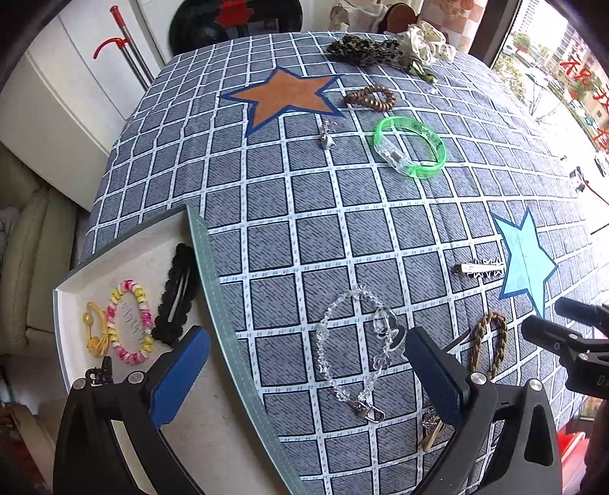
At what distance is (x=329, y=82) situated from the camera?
240 mm

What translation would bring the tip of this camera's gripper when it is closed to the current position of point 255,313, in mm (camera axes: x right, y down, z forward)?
(-38, 5, 37)

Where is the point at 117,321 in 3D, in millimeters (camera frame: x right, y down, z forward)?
(-180, 58, 162)

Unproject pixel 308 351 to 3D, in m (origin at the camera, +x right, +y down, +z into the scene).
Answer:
(0.001, 0.065, 0.159)

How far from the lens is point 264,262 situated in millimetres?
178

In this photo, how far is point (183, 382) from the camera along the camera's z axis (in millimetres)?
75

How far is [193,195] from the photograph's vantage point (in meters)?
0.198

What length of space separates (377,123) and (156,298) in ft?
0.914

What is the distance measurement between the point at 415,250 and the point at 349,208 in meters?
0.065

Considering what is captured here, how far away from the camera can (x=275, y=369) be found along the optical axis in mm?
156

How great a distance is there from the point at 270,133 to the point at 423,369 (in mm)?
236

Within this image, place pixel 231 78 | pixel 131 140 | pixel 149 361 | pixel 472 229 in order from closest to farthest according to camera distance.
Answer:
pixel 149 361 < pixel 472 229 < pixel 131 140 < pixel 231 78

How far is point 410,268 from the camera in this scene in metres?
0.173

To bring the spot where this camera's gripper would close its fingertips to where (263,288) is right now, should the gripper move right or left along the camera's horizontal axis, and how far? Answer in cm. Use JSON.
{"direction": "left", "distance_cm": 3.2}

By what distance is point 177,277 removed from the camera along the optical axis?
0.167m

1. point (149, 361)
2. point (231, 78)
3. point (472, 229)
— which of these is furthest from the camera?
point (231, 78)

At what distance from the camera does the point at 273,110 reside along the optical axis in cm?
22.5

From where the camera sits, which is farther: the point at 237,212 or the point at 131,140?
the point at 131,140

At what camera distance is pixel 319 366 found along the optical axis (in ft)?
0.512

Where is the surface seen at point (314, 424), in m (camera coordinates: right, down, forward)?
(0.005, 0.122, 0.143)

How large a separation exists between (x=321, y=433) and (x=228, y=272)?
0.475ft

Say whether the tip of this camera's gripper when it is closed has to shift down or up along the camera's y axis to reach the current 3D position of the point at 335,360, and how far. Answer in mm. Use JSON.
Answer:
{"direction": "down", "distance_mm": 37}

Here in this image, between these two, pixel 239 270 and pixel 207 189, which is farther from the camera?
pixel 207 189

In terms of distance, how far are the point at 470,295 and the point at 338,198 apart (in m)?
0.142

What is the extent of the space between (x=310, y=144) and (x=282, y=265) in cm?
12.2

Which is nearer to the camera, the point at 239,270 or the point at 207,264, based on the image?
the point at 207,264

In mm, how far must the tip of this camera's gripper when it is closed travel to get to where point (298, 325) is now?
36
